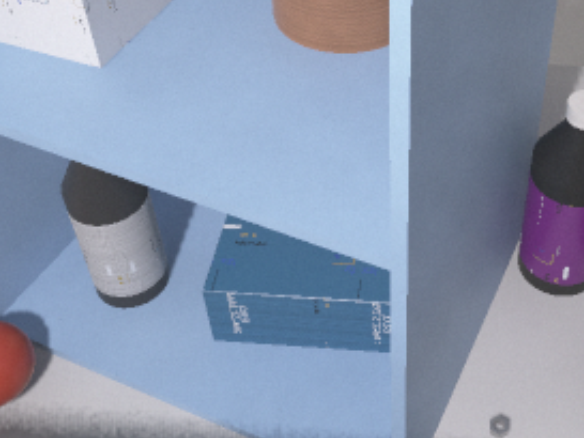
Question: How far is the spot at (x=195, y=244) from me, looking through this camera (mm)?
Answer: Estimated at 765 millimetres.

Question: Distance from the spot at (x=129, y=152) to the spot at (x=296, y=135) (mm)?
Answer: They're about 90 millimetres apart.

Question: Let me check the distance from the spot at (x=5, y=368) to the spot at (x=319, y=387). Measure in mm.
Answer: I get 218 millimetres.

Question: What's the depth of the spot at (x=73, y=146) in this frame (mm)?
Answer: Maybe 496 millimetres.

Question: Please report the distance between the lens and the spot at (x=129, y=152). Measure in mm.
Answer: That's 489 millimetres.

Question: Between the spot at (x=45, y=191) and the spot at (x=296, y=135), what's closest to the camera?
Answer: That's the spot at (x=296, y=135).

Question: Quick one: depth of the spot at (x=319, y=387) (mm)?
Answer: Roughly 660 millimetres.

